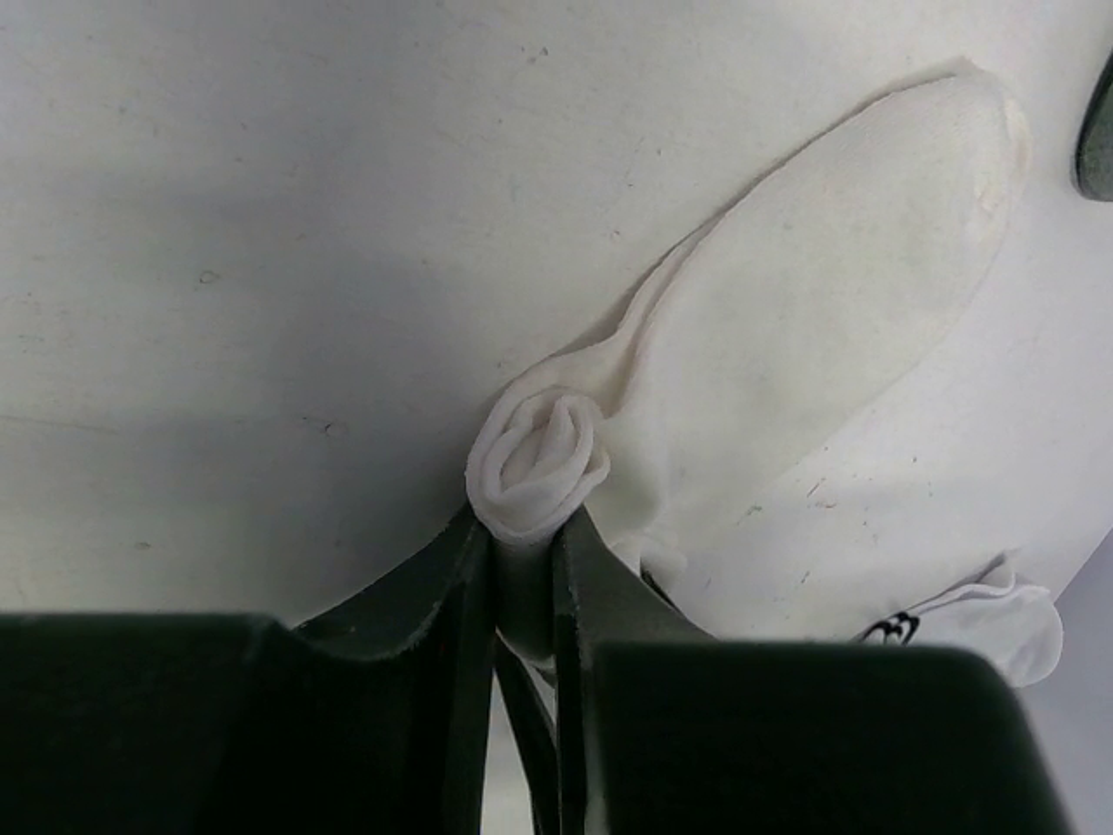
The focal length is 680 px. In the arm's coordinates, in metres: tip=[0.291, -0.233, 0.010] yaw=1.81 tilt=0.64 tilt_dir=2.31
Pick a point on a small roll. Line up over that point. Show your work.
Small roll: at (539, 456)
Spot straight below the gripper: (512, 487)
Gap right in the image ~ 0.001 m
Gap up in the image ~ 0.013 m
Image right, in the arm's axes = (cos(yaw), sin(yaw)) = (cos(1.81), sin(1.81)) = (-0.237, 0.972)
Image up, in the arm's axes = (-sin(yaw), cos(yaw)) = (-0.972, -0.237)
Move = gap right * image right + gap up * image up = 0.001 * (-0.237, 0.972) + 0.013 * (-0.972, -0.237) = (-0.013, -0.002) m
Target = tip + move = (0.291, -0.233) + (-0.013, -0.002) = (0.278, -0.235) m
Distance to move = sqrt((-0.013)**2 + (-0.002)**2) = 0.013 m
Lined up to begin with (within 0.02 m)? 0.013 < 0.02, so yes
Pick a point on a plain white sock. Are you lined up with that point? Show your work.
Plain white sock: at (818, 331)
Spot straight below the gripper: (512, 487)
Gap right in the image ~ 0.089 m
Gap up in the image ~ 0.018 m
Image right, in the arm's axes = (cos(yaw), sin(yaw)) = (cos(1.81), sin(1.81)) = (-0.237, 0.972)
Image up, in the arm's axes = (-sin(yaw), cos(yaw)) = (-0.972, -0.237)
Move = gap right * image right + gap up * image up = 0.089 * (-0.237, 0.972) + 0.018 * (-0.972, -0.237) = (-0.039, 0.082) m
Target = tip + move = (0.291, -0.233) + (-0.039, 0.082) = (0.252, -0.151) m
Distance to move = sqrt((-0.039)**2 + 0.082**2) = 0.091 m
Lined up (within 0.02 m)? 0.091 >= 0.02, so no
